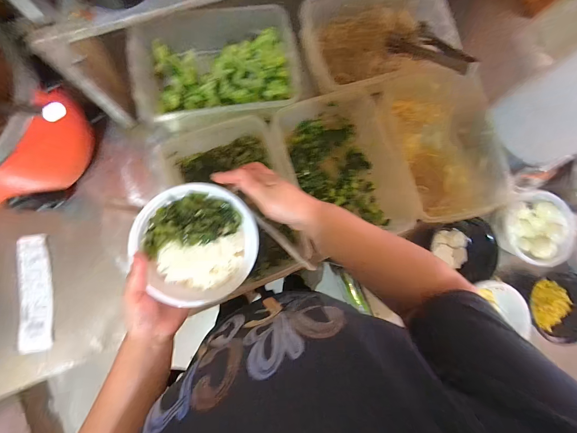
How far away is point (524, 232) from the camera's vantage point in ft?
2.18

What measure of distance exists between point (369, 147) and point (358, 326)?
0.45 metres

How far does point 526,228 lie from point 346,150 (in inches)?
19.26

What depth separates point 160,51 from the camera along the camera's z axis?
0.56 m

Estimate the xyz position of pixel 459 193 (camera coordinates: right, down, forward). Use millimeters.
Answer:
(404, -53, 631)

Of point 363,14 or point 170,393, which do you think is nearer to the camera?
point 170,393

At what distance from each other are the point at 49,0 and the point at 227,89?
296 mm

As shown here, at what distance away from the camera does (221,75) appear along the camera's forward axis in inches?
22.96

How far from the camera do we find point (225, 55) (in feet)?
1.90

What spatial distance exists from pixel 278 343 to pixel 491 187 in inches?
21.66

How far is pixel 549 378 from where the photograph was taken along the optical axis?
0.21m

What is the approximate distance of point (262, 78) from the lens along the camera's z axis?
572 millimetres

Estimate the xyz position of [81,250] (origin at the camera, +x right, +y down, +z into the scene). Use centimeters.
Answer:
(-45.7, 7.6, 59.2)

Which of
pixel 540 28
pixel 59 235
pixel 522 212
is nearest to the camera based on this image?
pixel 59 235

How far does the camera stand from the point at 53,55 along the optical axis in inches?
14.09

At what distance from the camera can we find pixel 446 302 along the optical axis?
29.7 centimetres

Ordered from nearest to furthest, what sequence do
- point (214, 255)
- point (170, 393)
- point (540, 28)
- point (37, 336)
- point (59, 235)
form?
point (170, 393)
point (214, 255)
point (37, 336)
point (59, 235)
point (540, 28)

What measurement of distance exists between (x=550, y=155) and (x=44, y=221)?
1016 millimetres

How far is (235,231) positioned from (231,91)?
34.6 centimetres

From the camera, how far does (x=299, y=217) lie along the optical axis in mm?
326

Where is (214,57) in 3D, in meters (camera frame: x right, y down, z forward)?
(-0.162, -0.350, 0.590)

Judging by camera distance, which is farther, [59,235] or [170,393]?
[59,235]
